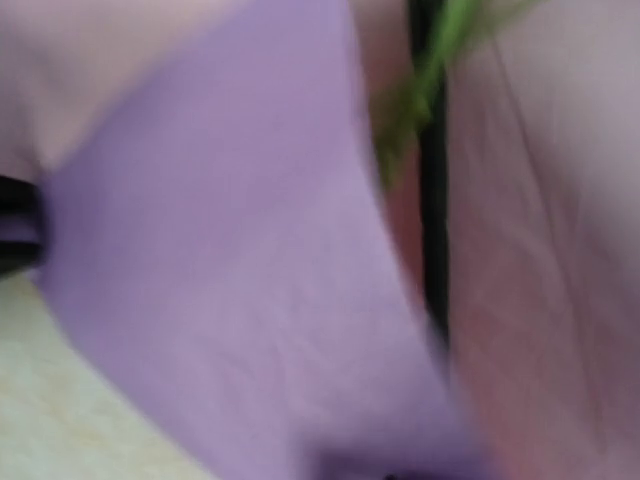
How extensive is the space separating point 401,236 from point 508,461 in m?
0.077

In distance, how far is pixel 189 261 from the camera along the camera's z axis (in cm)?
18.8

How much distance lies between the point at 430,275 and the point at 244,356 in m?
0.069

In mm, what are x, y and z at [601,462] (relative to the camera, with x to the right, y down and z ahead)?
(83, 65, 130)

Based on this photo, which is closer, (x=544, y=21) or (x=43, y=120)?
(x=544, y=21)

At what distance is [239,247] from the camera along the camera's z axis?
18.1cm

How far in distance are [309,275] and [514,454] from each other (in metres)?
0.086

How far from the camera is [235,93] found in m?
0.192

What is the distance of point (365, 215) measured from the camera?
16.6 centimetres

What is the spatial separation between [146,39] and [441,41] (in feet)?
0.442

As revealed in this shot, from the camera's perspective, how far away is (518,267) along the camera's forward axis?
147 mm

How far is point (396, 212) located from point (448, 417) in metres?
0.066

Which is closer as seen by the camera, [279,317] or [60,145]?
[279,317]

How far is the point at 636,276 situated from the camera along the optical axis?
135 millimetres

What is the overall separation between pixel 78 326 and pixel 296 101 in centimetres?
13.1

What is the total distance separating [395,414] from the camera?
15.2 cm

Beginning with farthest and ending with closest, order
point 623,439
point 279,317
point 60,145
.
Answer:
point 60,145
point 279,317
point 623,439

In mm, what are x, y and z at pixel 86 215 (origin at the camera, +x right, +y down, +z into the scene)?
(-100, -11, 212)

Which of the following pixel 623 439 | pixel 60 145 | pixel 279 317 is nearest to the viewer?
pixel 623 439

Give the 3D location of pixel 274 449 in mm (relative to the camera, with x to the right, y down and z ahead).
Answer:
(-14, 71, 165)

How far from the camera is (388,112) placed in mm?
168

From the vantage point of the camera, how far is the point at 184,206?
0.632ft

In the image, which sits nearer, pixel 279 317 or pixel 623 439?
pixel 623 439
